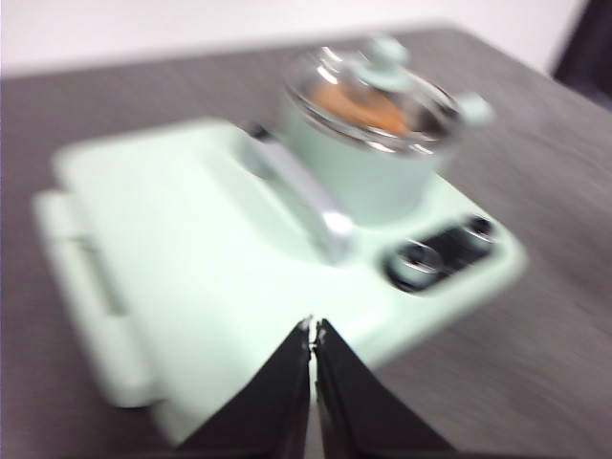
Depth reading at the potatoes at pixel (359,107) in cm? Roughly is fine. Reply in plain English.
From the viewpoint of this photo, the potatoes at pixel (359,107) is 39 cm away.

Is the spot at (391,71) in front of the spot at (68,268), as seen from the camera?
No.

At what distance from the camera does the spot at (90,318) appear in cm? Roughly is fine. Reply in plain English.
Looking through the camera, the spot at (90,318) is about 27 cm away.

For this photo, is the spot at (88,252) or the spot at (567,278) closer to the camera? Reply in plain English.
Weighing the spot at (88,252) against the spot at (567,278) for camera distance, the nearer is the spot at (88,252).

What distance separates the spot at (309,112) from the camera in cm? Roughly is fine. Reply in plain English.
The spot at (309,112) appears at a camera distance of 35 cm.

The spot at (321,290) — depth in cm? Roughly is fine. Reply in plain English.
The spot at (321,290) is at a depth of 30 cm.

